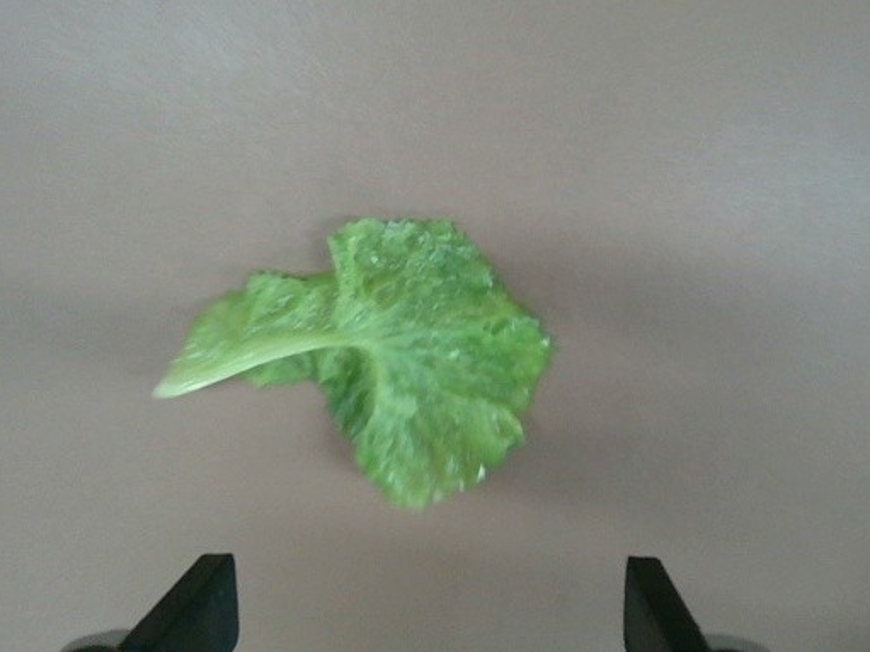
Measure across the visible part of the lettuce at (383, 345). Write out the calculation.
True size ≈ 14.2 cm
Edge pixels: (247, 284), (524, 409)
Size in pixels = sqrt((524 - 247)^2 + (409 - 284)^2) = 304 px
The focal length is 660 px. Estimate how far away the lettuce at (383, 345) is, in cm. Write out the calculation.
Depth = focal length * true size / size in pixels = 660 * 14.2 / 304 = 30.8 cm
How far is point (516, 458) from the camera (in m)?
0.34
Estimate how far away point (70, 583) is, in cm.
33.2
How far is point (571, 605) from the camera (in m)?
0.36
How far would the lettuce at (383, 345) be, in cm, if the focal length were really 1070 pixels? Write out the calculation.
Depth = focal length * true size / size in pixels = 1070 * 14.2 / 304 = 50.0 cm
